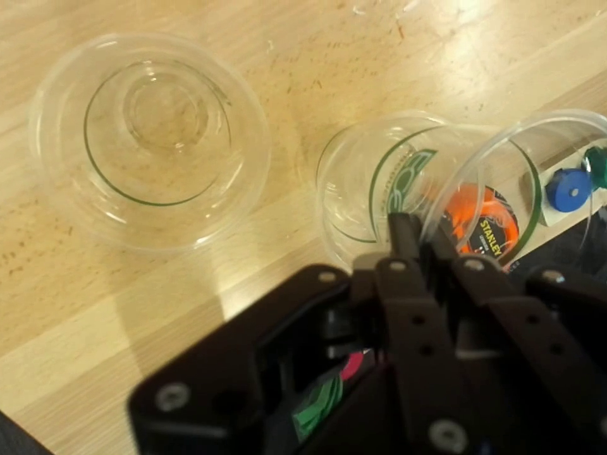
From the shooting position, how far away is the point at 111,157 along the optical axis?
1.010 feet

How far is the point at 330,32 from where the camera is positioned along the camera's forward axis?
12.23 inches

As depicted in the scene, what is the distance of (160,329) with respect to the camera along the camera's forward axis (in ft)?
1.159

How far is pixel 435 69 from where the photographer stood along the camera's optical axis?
0.333 metres

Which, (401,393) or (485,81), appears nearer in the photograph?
(401,393)

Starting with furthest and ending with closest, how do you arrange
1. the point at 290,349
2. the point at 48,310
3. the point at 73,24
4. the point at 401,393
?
the point at 48,310, the point at 73,24, the point at 290,349, the point at 401,393

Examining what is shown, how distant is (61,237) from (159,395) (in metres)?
0.271

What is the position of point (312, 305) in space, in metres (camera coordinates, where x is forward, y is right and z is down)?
(0.109, 0.002, 0.018)

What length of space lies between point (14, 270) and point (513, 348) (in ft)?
1.066

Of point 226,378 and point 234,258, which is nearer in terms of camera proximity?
point 226,378

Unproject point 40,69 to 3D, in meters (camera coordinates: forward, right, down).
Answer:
(0.284, -0.153, -0.093)

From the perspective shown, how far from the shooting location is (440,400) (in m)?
0.073

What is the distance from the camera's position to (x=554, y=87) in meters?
0.358

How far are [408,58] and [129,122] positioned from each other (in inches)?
7.64

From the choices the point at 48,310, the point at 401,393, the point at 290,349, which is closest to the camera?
the point at 401,393

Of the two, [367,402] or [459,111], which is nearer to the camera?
[367,402]

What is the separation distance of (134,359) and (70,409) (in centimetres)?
6.0

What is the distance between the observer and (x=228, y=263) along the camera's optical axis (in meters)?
0.348

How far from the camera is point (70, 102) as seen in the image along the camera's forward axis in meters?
0.293

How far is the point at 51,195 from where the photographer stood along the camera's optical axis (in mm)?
308

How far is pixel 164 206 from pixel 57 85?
9.4cm

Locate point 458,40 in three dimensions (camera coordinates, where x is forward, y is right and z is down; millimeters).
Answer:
(329, 113, -136)

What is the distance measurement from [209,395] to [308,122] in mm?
266
